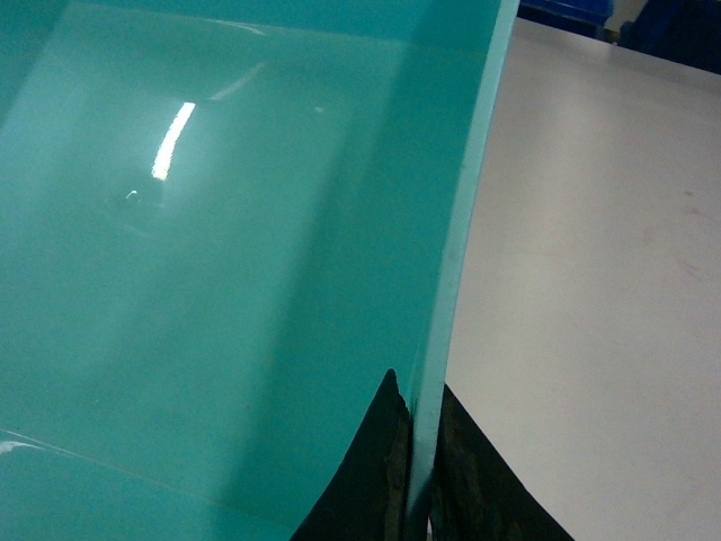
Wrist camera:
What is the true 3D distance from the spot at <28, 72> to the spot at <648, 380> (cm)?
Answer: about 40.8 cm
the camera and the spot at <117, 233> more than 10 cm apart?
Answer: yes
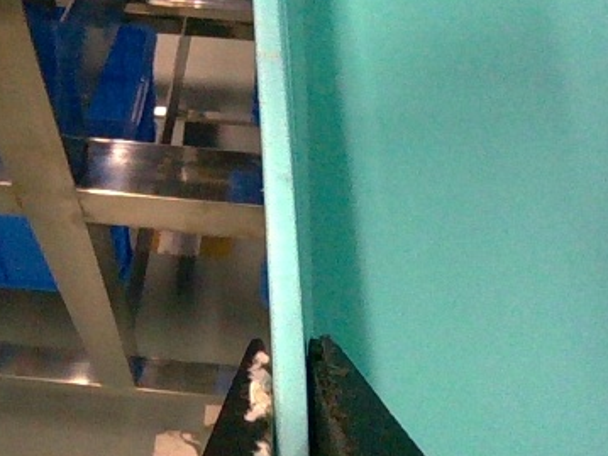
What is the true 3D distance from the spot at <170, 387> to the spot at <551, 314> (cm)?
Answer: about 62.1 cm
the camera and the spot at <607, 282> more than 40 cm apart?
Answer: no
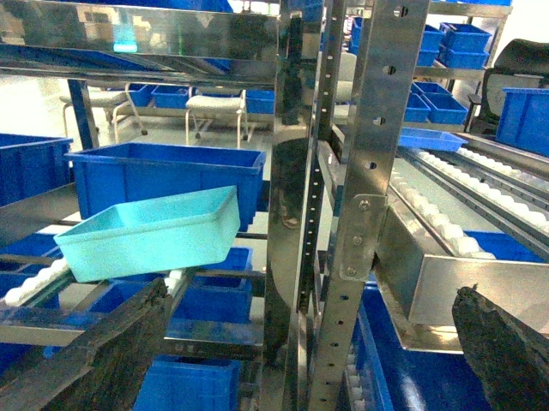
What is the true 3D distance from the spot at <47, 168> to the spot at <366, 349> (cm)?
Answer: about 107.7 cm
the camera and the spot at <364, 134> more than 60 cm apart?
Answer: no
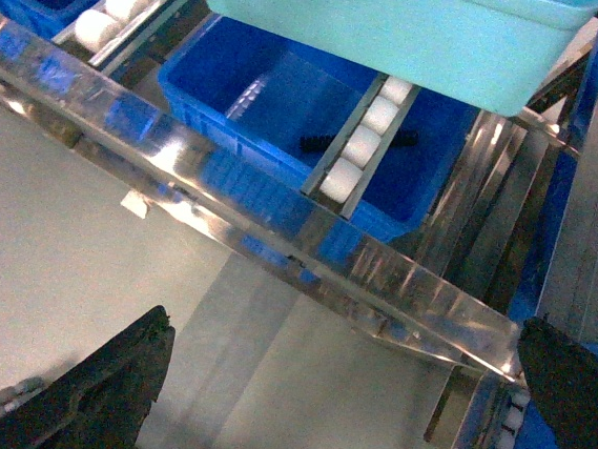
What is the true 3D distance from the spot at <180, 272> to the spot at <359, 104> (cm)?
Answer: about 71.7 cm
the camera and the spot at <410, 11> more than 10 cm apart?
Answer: yes
